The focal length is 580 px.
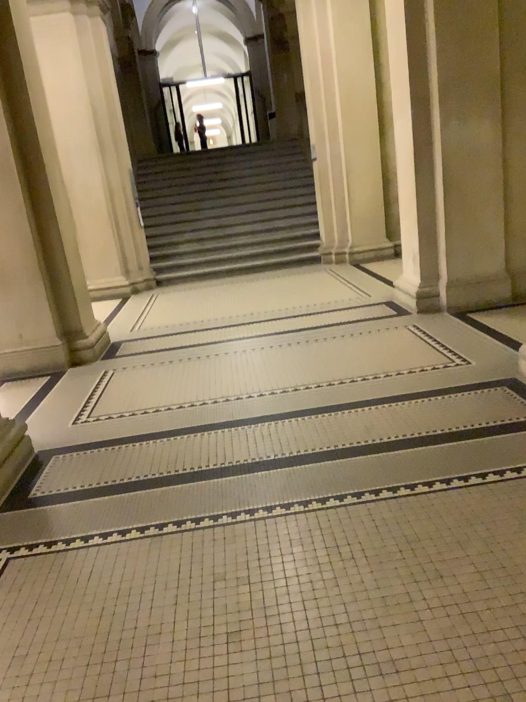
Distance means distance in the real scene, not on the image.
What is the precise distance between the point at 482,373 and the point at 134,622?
2717 millimetres

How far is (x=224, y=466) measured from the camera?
301 cm

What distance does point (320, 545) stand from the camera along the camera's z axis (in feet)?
7.41

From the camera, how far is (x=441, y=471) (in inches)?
105

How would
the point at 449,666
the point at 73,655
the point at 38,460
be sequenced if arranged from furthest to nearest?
the point at 38,460
the point at 73,655
the point at 449,666

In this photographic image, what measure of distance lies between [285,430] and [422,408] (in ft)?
2.62

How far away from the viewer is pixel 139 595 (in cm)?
212

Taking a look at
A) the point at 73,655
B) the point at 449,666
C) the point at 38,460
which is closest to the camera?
the point at 449,666

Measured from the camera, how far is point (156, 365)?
4.91 metres

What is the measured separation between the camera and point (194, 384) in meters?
4.33

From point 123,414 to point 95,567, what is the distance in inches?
65.2

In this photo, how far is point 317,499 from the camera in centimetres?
260

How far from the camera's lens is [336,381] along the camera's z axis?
4012 millimetres

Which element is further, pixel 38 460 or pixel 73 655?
pixel 38 460

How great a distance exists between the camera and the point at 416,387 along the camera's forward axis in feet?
12.1

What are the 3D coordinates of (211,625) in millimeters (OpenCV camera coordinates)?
(-168, 930, 1926)

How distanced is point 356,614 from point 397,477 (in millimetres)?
885

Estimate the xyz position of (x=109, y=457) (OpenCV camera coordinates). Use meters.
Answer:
(-0.86, 0.65, 3.29)

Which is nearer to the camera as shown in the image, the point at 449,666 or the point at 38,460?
the point at 449,666

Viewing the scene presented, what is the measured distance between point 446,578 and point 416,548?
0.19 m

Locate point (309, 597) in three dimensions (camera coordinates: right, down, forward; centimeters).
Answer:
(16, 87, 200)

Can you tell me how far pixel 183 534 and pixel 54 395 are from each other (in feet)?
7.72
